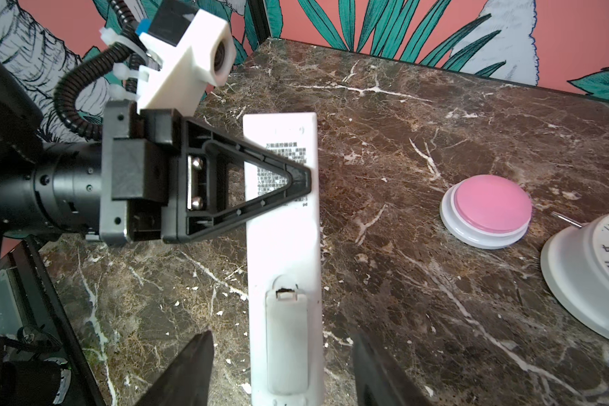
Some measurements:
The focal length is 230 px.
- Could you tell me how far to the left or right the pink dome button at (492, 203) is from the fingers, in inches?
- Around 9.6 inches right.
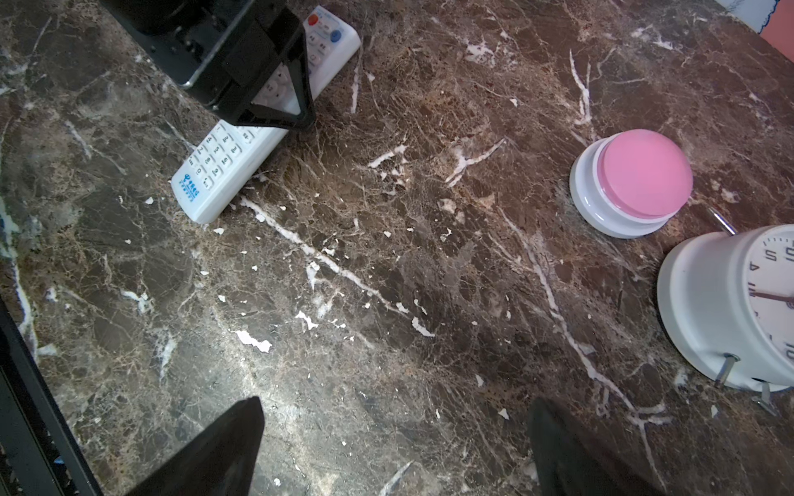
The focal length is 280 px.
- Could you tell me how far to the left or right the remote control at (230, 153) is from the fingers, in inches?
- Around 4.8 inches left.
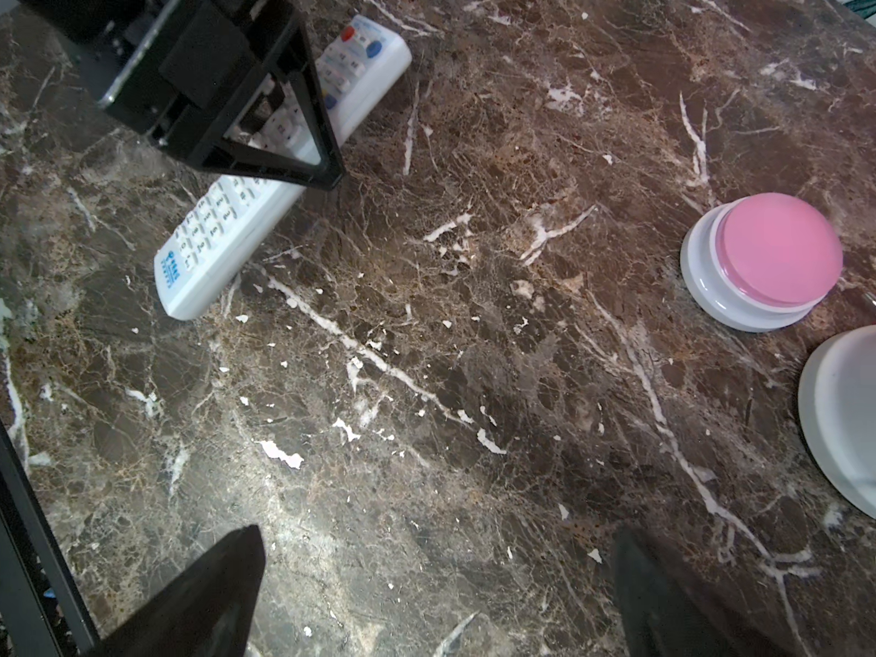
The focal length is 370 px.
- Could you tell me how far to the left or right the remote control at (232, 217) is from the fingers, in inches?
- Around 4.1 inches left.
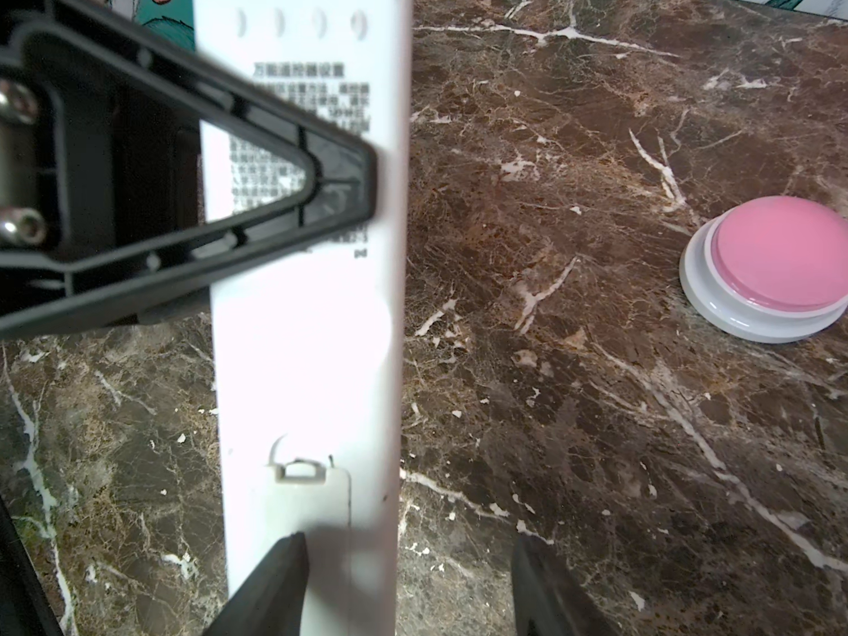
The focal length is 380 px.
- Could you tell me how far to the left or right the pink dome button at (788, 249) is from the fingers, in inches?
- Around 8.7 inches right.
